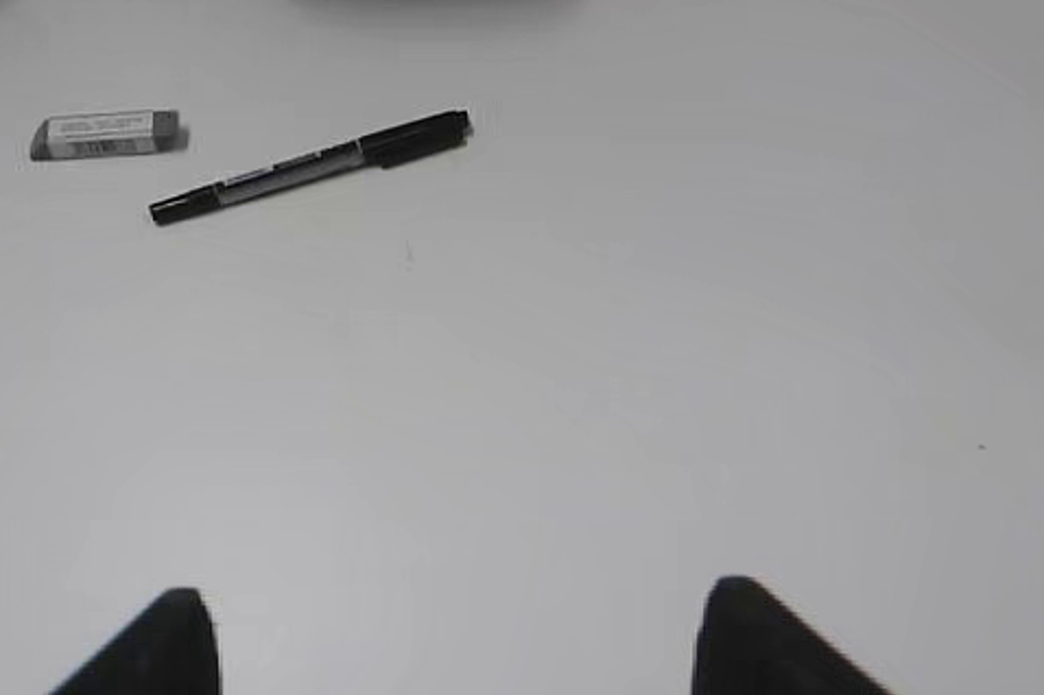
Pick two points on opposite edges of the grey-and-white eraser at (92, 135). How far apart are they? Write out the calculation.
True span: about 6.0 cm
Endpoints: (34, 140), (178, 130)
Span in pixels = sqrt((178 - 34)^2 + (140 - 130)^2) = 144 px
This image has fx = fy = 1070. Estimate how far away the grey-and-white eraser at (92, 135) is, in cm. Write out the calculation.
Distance from the camera = focal length * true span / span in pixels = 1070 * 6.0 / 144 = 44.6 cm
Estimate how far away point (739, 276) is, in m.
0.421
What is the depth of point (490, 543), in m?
0.365
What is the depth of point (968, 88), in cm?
47.1
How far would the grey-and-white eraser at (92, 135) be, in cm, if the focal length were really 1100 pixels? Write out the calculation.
Distance from the camera = focal length * true span / span in pixels = 1100 * 6.0 / 144 = 45.8 cm
